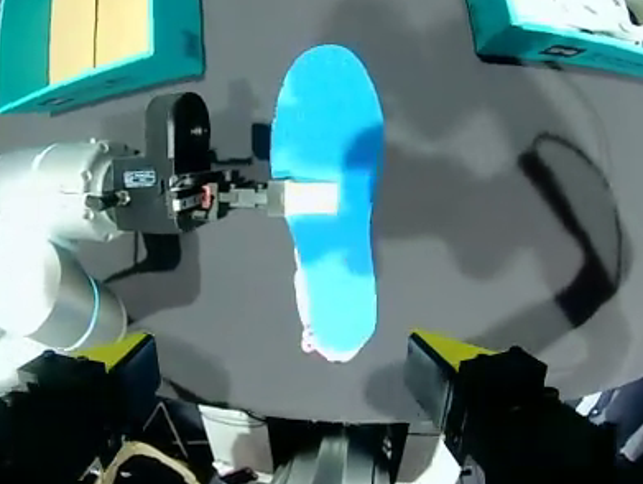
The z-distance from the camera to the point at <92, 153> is 244mm.
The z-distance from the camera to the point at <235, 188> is 250mm.
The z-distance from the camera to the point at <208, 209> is 249mm.
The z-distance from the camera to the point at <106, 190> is 251mm.
